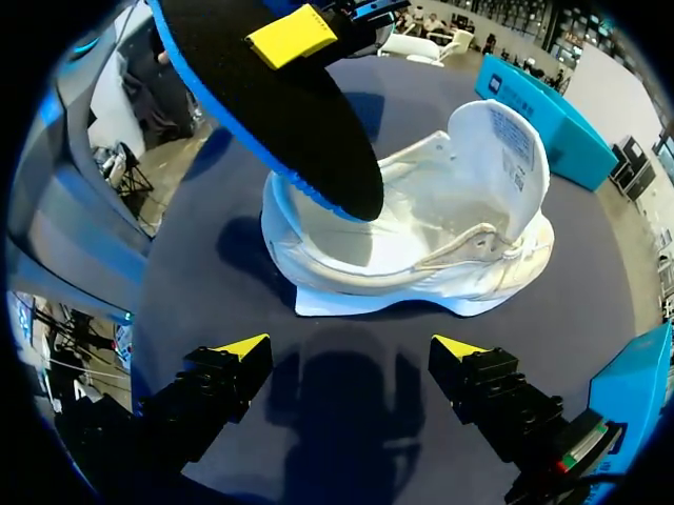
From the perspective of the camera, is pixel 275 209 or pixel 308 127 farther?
pixel 275 209

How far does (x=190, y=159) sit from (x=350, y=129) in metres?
2.11

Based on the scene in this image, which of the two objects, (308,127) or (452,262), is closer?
(308,127)

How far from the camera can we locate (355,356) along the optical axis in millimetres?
176

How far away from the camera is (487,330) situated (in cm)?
18.3

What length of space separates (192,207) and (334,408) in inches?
11.70

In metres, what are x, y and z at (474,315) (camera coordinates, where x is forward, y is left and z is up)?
(0.190, -0.121, -0.056)

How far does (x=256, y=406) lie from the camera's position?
15.2 cm

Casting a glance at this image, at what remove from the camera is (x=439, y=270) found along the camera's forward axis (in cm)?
11.3

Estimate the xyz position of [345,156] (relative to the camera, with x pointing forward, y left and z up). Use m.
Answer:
(0.092, 0.003, 0.046)

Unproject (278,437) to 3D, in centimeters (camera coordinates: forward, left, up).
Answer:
(14.1, 6.5, -15.9)

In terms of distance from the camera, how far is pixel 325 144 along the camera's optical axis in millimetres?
80

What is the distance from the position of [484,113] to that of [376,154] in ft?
0.70

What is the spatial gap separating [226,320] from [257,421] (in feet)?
0.33

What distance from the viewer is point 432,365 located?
113 millimetres

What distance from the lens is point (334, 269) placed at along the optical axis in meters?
0.12

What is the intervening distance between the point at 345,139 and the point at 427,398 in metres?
0.20

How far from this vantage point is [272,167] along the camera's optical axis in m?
0.06

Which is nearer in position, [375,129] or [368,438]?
[368,438]

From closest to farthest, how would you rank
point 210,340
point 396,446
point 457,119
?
1. point 457,119
2. point 396,446
3. point 210,340

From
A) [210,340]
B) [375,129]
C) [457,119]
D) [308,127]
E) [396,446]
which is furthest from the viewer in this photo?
[375,129]

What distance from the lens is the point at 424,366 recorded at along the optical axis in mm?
171

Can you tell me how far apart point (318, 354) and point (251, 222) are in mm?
159
